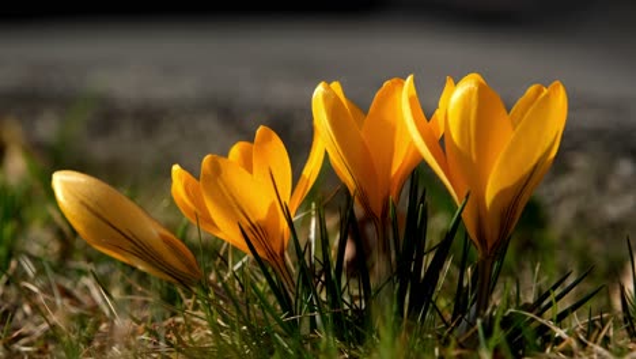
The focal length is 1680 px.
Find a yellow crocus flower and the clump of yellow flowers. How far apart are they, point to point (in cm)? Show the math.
Yellow crocus flower: pixel (488, 150), depth ≈ 38.4 cm
Clump of yellow flowers: pixel (359, 163), depth ≈ 39.4 cm
Difference in the image plane ≈ 2.9 cm
Depth difference = 39.4 − 38.4 = 1.0 cm
Straight-line distance = √(difference in the image plane² + depth difference²) = √(2.9² + 1.0²) = 3.1 cm
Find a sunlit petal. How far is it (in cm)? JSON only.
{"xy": [526, 159], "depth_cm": 38.0}
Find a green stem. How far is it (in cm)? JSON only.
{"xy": [484, 284], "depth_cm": 39.4}
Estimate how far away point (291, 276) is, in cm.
41.4
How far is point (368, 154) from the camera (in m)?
0.395
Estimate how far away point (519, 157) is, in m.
0.379
